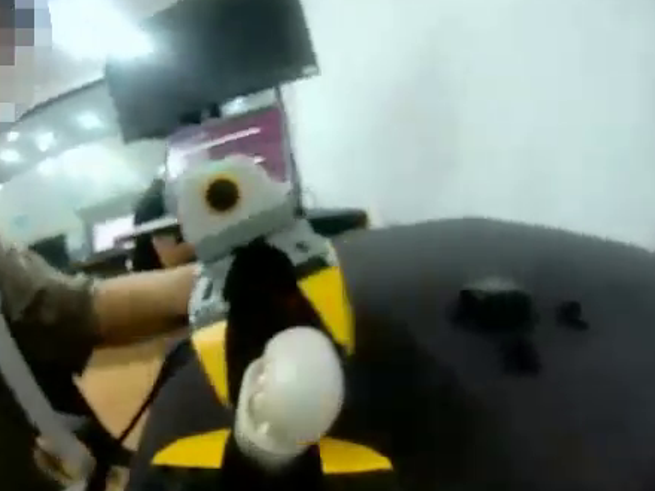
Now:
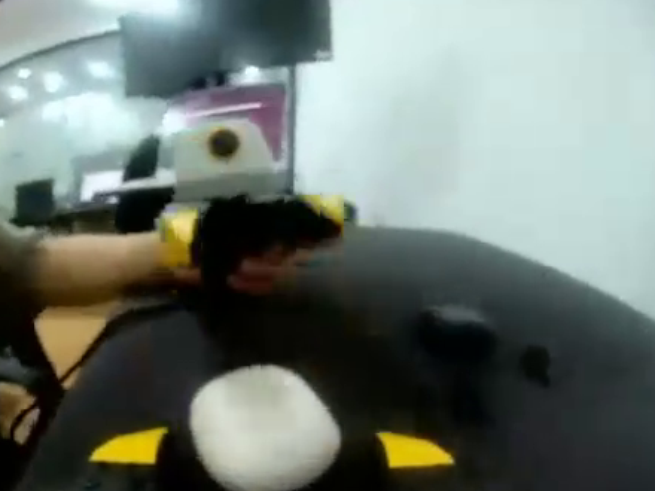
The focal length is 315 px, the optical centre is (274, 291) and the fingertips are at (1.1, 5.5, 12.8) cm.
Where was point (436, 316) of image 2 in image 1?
[477, 290]
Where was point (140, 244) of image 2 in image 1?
[185, 273]
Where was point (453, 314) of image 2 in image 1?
[491, 285]
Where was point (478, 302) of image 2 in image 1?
[509, 272]
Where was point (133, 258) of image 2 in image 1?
[181, 287]
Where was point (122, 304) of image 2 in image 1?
[173, 338]
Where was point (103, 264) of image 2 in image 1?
[156, 297]
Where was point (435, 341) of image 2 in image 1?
[480, 311]
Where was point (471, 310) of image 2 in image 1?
[505, 279]
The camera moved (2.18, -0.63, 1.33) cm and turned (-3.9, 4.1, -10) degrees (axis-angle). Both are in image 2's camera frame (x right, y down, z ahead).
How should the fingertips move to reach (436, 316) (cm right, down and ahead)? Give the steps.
Same point in image 1: (477, 290)
Lens distortion: too large to triangulate
Estimated depth ~ 19.2 cm
Right of the camera ~ 10.9 cm
Down from the camera ~ 1.6 cm
From the fingertips = (right, down, depth) - fingertips = (10.9, 1.6, 19.2) - (1.1, 5.5, 12.8) = (9.8, -3.9, 6.4) cm
Is that point where the fingertips would close? no
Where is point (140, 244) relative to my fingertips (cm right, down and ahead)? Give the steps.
Same point in image 1: (185, 273)
Lens distortion: too large to triangulate
Estimated depth ~ 30.0 cm
Right of the camera ~ -13.7 cm
Down from the camera ~ -4.8 cm
From the fingertips = (right, down, depth) - fingertips = (-13.7, -4.8, 30.0) - (1.1, 5.5, 12.8) = (-14.8, -10.3, 17.2) cm
Is that point where the fingertips would close? no
